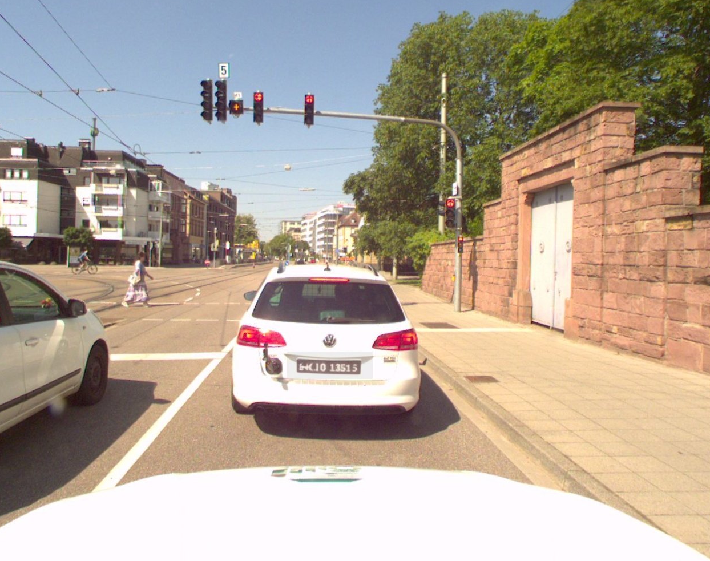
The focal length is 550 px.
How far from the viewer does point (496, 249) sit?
14.4m

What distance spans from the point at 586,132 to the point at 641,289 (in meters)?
3.01

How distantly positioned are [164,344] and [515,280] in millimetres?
7959

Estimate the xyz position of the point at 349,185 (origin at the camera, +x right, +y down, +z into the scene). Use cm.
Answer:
(-40, -491, 2859)

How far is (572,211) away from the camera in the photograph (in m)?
10.2

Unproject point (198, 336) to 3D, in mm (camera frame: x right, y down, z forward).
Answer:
(-2931, 1026, 10119)

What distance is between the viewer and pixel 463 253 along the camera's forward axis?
58.1ft

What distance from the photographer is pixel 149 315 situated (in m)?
13.7

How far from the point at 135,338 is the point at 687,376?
27.5 ft

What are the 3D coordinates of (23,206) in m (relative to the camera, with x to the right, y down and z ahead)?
(-39.74, -8.69, 62.51)

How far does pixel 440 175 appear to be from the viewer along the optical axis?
25436 mm

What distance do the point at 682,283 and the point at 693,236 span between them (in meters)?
0.62

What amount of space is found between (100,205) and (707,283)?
7313cm

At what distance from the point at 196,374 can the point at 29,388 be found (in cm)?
288

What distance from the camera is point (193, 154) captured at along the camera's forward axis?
2133 centimetres

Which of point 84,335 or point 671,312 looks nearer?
point 84,335

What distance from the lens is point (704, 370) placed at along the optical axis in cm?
699

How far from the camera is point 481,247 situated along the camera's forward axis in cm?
1578

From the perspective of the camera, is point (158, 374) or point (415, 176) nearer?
point (158, 374)

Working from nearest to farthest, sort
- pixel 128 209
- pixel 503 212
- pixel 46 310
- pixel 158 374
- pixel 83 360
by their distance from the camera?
pixel 46 310, pixel 83 360, pixel 158 374, pixel 503 212, pixel 128 209

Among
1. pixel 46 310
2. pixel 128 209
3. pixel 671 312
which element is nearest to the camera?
pixel 46 310

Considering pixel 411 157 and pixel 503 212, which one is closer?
pixel 503 212

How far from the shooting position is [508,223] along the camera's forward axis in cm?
1337
